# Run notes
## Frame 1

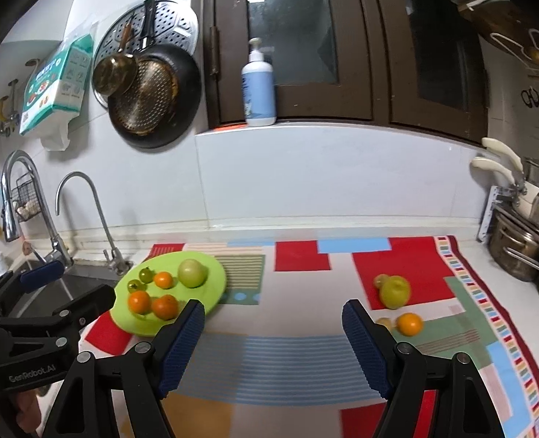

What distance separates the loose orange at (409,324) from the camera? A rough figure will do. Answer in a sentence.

The distance from the camera to the loose orange at (409,324) is 23 cm.

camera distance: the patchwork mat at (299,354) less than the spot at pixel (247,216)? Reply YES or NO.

YES

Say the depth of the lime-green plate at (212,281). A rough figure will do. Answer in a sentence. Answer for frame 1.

Relative to the camera, the lime-green plate at (212,281) sits at a depth of 37 cm.

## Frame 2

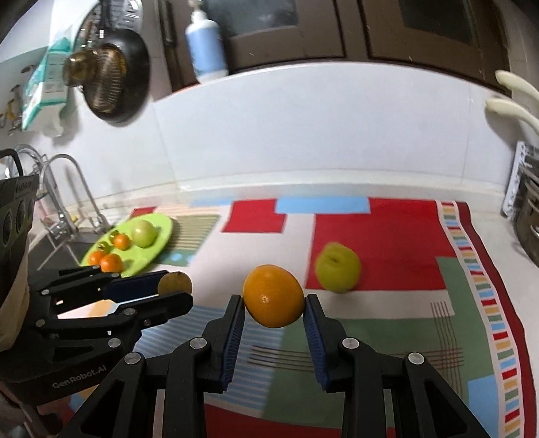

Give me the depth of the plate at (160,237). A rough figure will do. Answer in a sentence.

The plate at (160,237) lies at roughly 37 cm from the camera.

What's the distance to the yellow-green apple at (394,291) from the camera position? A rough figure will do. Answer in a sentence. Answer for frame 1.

The yellow-green apple at (394,291) has a depth from the camera of 28 cm.

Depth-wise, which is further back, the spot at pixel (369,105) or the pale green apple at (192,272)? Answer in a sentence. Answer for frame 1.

Comparing how far the spot at pixel (369,105) and the pale green apple at (192,272) are from the camera, the farther is the spot at pixel (369,105).

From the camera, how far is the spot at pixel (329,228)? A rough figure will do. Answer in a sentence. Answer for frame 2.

The depth of the spot at pixel (329,228) is 33 cm.

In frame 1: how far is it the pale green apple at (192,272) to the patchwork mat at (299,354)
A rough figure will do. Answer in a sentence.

The pale green apple at (192,272) and the patchwork mat at (299,354) are 22 cm apart.

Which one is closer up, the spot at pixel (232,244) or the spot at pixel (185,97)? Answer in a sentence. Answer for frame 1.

Between the spot at pixel (232,244) and the spot at pixel (185,97), the one more in the foreground is the spot at pixel (185,97).

